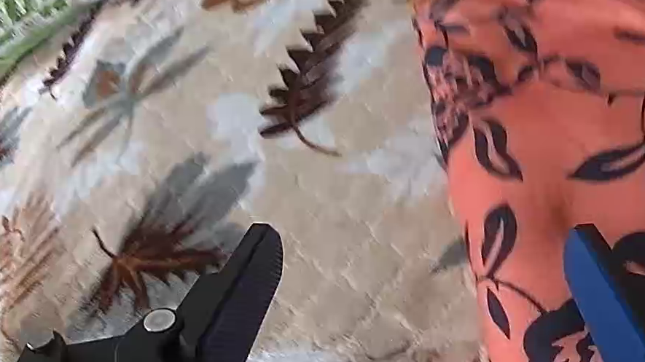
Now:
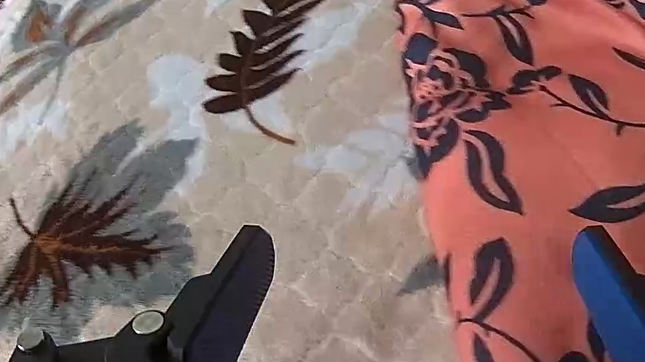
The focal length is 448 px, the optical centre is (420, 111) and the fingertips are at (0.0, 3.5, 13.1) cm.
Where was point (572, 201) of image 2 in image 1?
[568, 167]
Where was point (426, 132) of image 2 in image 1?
[445, 128]
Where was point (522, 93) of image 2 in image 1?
[523, 81]
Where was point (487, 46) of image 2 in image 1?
[494, 46]
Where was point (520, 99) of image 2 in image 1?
[521, 86]
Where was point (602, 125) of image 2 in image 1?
[594, 98]
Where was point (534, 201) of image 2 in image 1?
[534, 169]
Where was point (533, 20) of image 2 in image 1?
[535, 16]
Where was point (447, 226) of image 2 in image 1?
[463, 202]
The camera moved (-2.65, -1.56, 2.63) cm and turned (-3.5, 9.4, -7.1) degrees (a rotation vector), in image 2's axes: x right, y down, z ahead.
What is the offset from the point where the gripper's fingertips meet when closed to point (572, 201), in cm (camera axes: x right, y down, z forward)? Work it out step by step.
Match in image 1: (568, 167)
Lens distortion: small
Without the rotation = (568, 167) rotated by (3.5, -9.4, 7.1) degrees = (484, 150)
Disparity in x = 484 - 572 = -88 px
Pixels from centre = 484 - 420 = 64 px
Depth = (focal length · move right - pixels from centre · move ahead) / disparity = (448 · (-2.65) - 64 · 2.63) / (-88) = (-1187.2 - 168.32) / (-88) = -1355.52 / (-88) = 15.4 cm
Right of the camera ≈ 5.6 cm
Down from the camera ≈ 3.3 cm
Offset = (right, down, depth) - fingertips = (5.6, 3.3, 15.4) - (0.0, 3.5, 13.1) = (5.6, -0.2, 2.3) cm
If I closed now, would that point be between the fingertips? no
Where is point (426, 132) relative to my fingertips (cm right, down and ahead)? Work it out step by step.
Match in image 1: (445, 128)
Lens distortion: small
Without the rotation = (445, 128) rotated by (3.5, -9.4, 7.1) degrees = (371, 99)
Disparity in x = 371 - 426 = -55 px
Pixels from centre = 371 - 420 = -49 px
Depth = (focal length · move right - pixels from centre · move ahead) / disparity = (448 · (-2.65) - (-49) · 2.63) / (-55) = (-1187.2 - (-128.87)) / (-55) = -1058.33 / (-55) = 19.2 cm
Right of the camera = (x - centre x) · depth / focal length = (426 - 420) · 19.2 / 448 = 0.3 cm
Down from the camera = (y - centre y) · depth / focal length = (132 - 111) · 19.2 / 448 = 0.9 cm
Offset = (right, down, depth) - fingertips = (0.3, 0.9, 19.2) - (0.0, 3.5, 13.1) = (0.3, -2.6, 6.1) cm
If I closed now, would that point be between the fingertips? no
